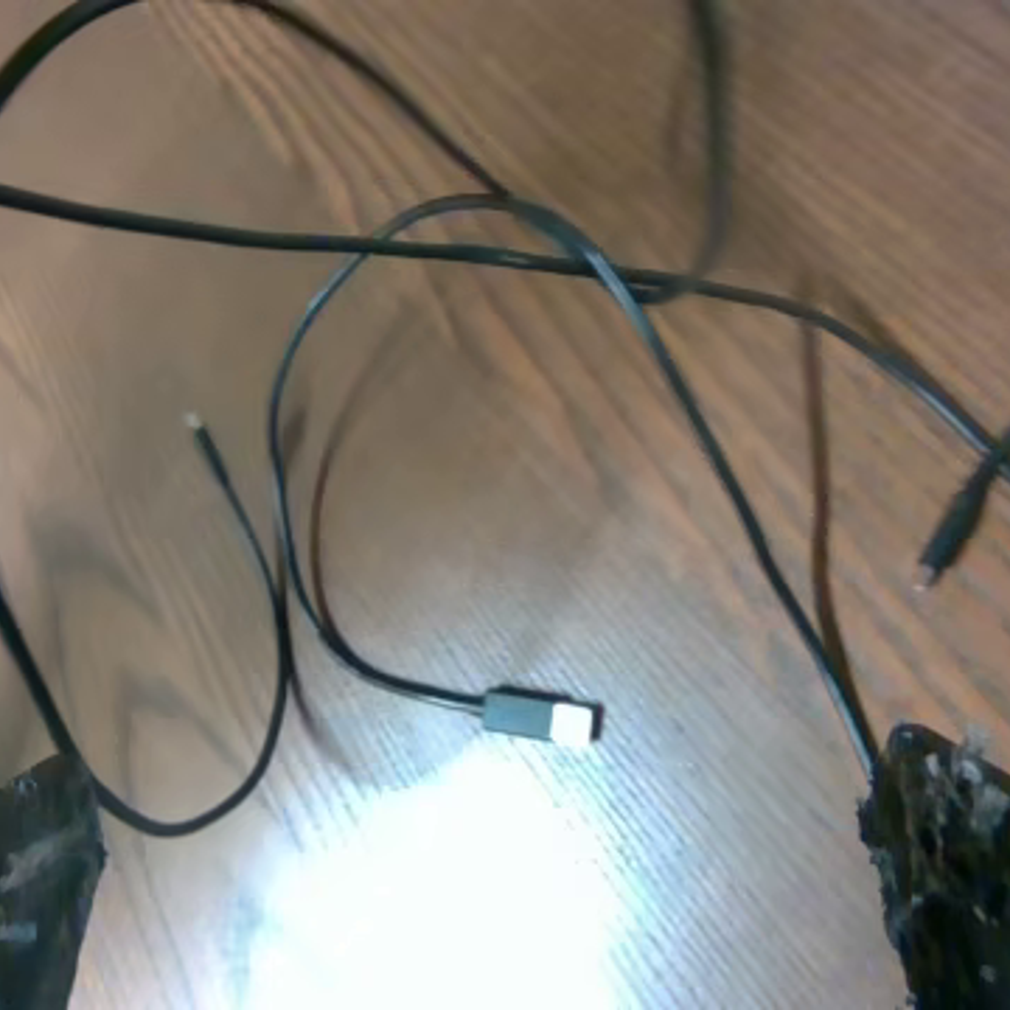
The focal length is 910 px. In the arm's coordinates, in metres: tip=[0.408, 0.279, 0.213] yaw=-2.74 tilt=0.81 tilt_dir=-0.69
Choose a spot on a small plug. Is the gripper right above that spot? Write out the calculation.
Small plug: at (523, 714)
Where the gripper would land: (762, 781)
Gap right in the picture ≈ -0.080 m
Gap up in the picture ≈ 0.022 m
Picture right, in the arm's axes = (cos(yaw), sin(yaw)) = (cos(-2.74), sin(-2.74)) = (-0.920, -0.391)
Picture up, in the arm's axes = (-sin(yaw), cos(yaw)) = (0.391, -0.920)
Move = gap right * picture right + gap up * picture up = -0.080 * (-0.920, -0.391) + 0.022 * (0.391, -0.920) = (0.082, 0.011) m
Goal = tip + move = (0.408, 0.279) + (0.082, 0.011) = (0.490, 0.290) m
Length of the move = sqrt(0.082^2 + 0.011^2) = 0.083 m
Lined up (within 0.02 m)? 0.083 >= 0.02, so no
